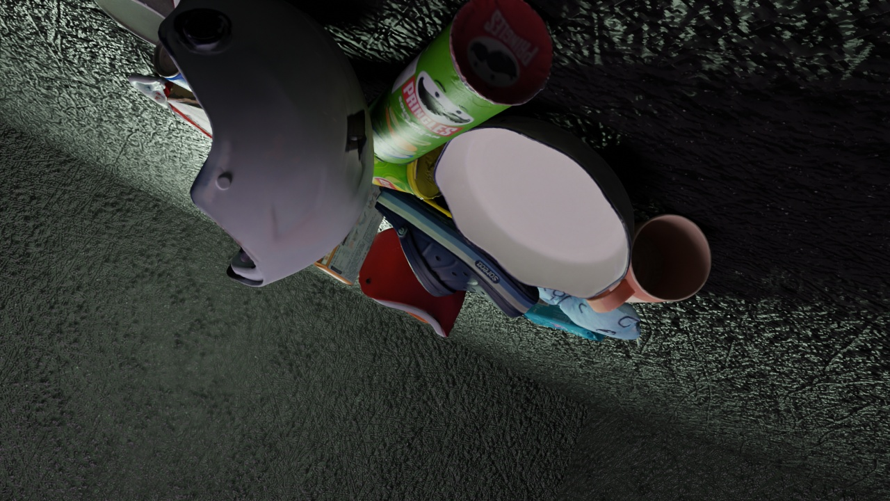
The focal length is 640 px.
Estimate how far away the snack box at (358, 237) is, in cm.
92.2
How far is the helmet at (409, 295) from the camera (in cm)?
110.9
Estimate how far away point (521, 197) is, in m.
0.573
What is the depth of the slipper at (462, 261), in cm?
77.0
